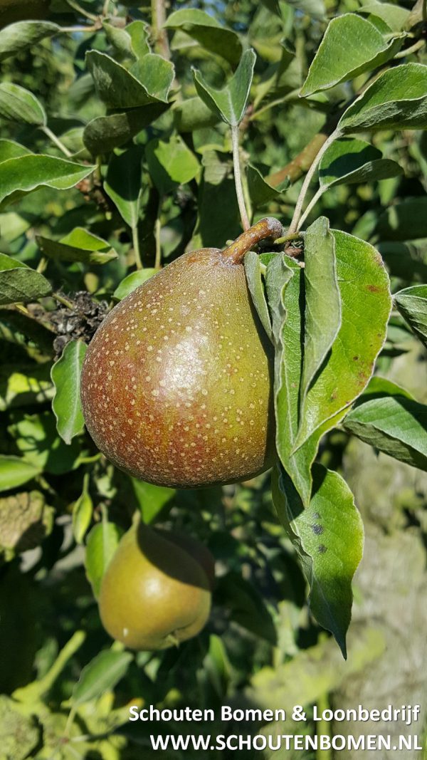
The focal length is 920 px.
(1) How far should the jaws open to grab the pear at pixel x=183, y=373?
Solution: My estimate is 6.5 cm.
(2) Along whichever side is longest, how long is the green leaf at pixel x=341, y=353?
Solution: Around 8.3 cm, longest side.
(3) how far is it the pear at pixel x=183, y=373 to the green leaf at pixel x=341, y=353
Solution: Around 5.6 cm.
